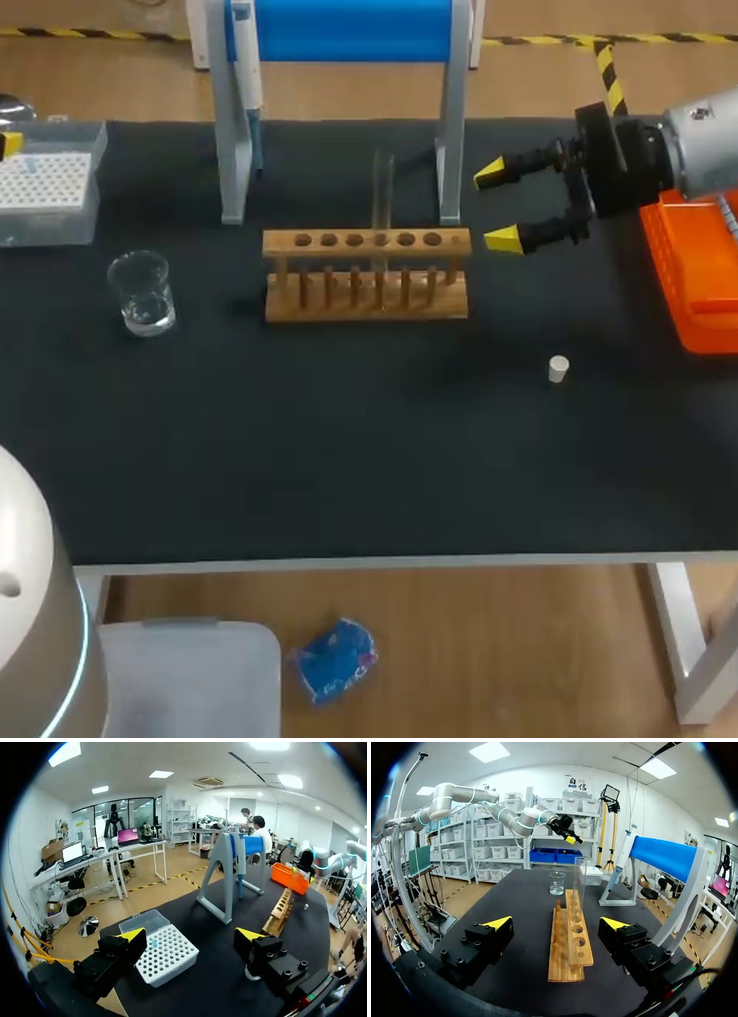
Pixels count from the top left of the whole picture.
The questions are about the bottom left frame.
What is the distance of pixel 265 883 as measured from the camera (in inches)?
24.50

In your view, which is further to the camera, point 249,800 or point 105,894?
point 249,800

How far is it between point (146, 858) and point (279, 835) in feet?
16.999

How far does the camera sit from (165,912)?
42.0 centimetres

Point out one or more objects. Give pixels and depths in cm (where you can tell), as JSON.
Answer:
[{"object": "tip box", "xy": [165, 953], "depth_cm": 22.1}, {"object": "orange tray", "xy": [290, 875], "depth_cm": 55.1}, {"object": "wooden rack", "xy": [280, 911], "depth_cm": 31.1}, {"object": "blue stand", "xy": [232, 868]}]

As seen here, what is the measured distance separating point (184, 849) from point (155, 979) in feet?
13.623

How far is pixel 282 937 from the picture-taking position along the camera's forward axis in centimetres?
30.1

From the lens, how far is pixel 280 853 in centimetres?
203.6

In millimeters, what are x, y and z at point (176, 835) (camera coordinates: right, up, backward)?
(-502, 1946, -4412)

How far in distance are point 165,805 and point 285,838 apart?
5.049 metres

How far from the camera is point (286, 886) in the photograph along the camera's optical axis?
60.0 centimetres

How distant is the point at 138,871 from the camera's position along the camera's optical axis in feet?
8.303

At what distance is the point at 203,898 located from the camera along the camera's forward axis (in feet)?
1.536

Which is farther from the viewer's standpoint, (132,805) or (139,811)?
(139,811)

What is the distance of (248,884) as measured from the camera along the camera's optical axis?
22.80 inches

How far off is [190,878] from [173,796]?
3.873 m

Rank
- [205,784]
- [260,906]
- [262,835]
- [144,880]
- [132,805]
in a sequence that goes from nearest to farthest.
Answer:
[260,906] < [262,835] < [144,880] < [205,784] < [132,805]

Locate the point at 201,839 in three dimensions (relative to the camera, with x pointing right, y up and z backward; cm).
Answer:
(33.9, 126.8, -320.1)
